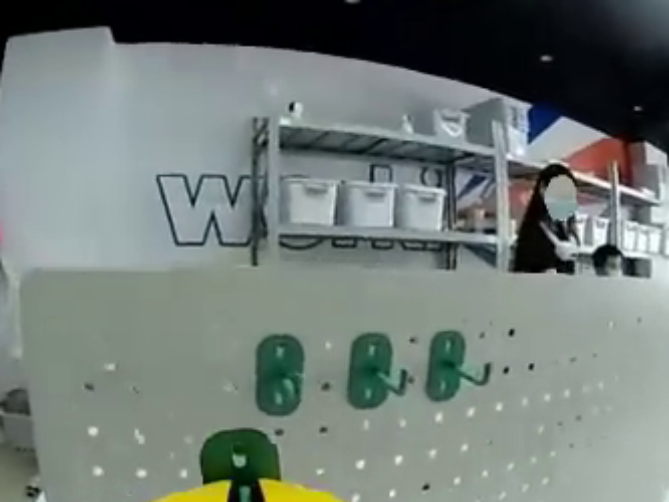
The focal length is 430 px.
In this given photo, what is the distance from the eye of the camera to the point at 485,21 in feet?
8.144

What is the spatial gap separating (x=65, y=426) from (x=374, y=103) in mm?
3096

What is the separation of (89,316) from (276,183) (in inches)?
78.13

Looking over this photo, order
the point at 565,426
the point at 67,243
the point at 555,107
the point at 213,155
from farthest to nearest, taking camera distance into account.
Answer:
the point at 555,107, the point at 213,155, the point at 67,243, the point at 565,426

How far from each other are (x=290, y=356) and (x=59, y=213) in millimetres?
2574

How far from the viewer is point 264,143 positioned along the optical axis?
261.6 cm

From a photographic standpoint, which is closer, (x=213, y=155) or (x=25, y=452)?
(x=25, y=452)

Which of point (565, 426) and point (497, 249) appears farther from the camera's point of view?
point (497, 249)

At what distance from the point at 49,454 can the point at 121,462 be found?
44 millimetres

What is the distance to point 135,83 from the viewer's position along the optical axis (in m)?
2.428

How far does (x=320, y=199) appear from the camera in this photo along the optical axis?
2227 millimetres

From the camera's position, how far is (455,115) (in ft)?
8.885

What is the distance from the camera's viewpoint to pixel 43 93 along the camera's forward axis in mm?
2133

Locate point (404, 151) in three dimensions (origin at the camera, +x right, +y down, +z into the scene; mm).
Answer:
(491, -666, 2807)

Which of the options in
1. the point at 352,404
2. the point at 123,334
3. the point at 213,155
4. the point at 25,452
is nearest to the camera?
the point at 123,334

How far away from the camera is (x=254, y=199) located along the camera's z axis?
8.886ft

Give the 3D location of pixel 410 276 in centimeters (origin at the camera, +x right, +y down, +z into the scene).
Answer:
(4.4, 1.4, 24.1)

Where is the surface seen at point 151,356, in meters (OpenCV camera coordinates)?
(-0.092, 0.054, 0.198)

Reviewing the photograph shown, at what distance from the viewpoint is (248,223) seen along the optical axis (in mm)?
2712

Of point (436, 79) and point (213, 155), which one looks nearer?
point (213, 155)

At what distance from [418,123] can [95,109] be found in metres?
2.094

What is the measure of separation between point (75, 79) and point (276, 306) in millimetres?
2812

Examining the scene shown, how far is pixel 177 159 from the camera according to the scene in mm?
2540
